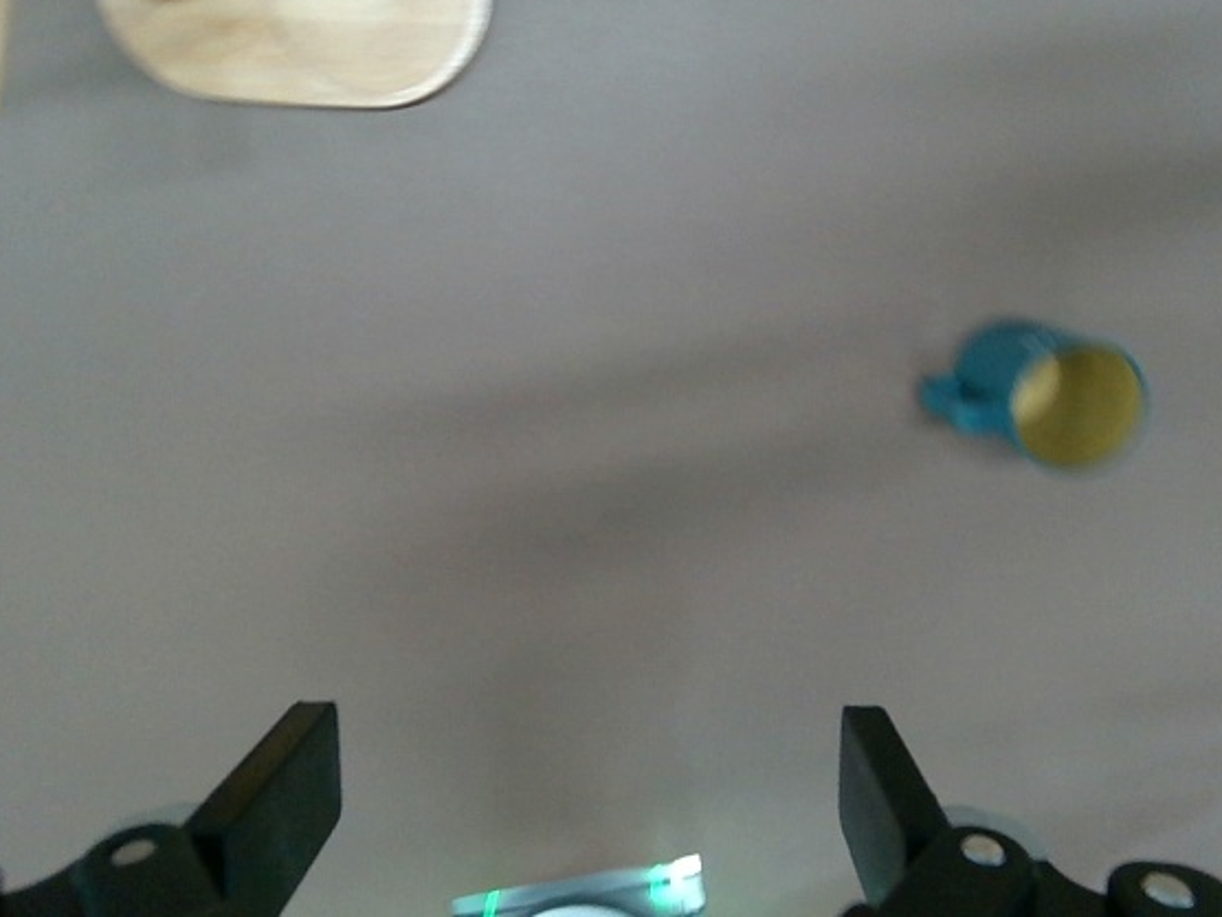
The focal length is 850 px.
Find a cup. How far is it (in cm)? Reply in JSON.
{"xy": [1051, 390], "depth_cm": 55.5}
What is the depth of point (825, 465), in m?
0.590
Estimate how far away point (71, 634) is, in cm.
59.0
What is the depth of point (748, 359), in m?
0.569
